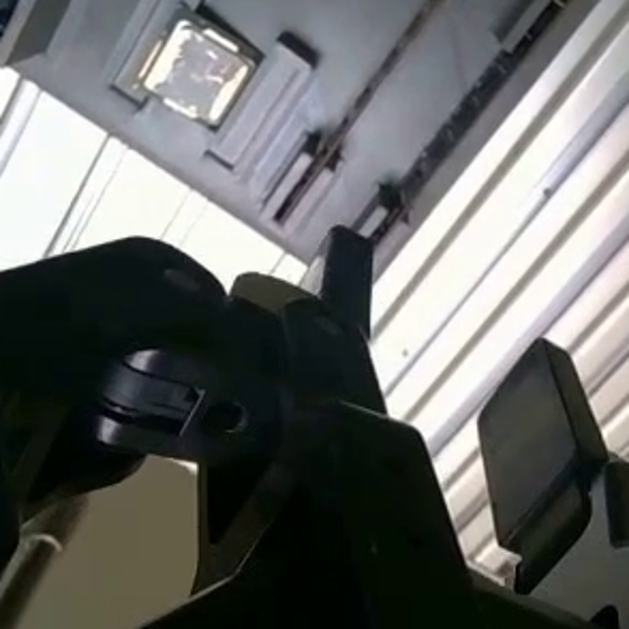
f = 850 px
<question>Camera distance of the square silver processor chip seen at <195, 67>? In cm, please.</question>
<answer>The square silver processor chip seen at <195, 67> sits about 31.9 cm away.</answer>
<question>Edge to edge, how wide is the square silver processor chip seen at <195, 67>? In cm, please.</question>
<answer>Looks like 3.4 cm.</answer>
